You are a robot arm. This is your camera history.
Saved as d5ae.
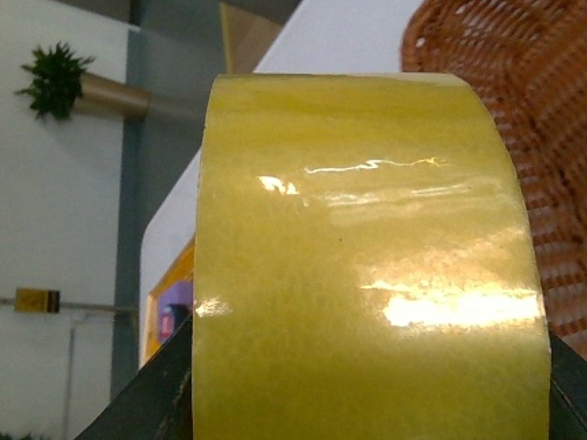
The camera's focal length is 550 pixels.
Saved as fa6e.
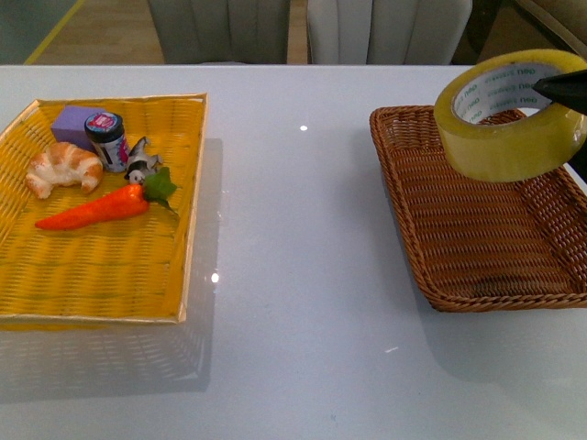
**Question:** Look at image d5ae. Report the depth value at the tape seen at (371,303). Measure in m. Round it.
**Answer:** I'd estimate 0.07 metres.

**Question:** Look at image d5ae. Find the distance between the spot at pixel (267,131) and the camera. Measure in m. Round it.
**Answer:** I'd say 0.08 metres.

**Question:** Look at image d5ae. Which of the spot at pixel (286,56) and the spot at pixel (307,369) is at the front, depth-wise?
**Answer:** The spot at pixel (307,369), it seems.

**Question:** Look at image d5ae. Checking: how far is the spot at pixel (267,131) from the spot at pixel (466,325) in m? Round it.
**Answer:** Estimated: 0.04 metres.

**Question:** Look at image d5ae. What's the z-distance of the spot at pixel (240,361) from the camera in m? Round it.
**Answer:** It's roughly 0.07 metres from the lens.

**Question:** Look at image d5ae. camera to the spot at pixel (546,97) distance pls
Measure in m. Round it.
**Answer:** About 0.31 metres from the camera.

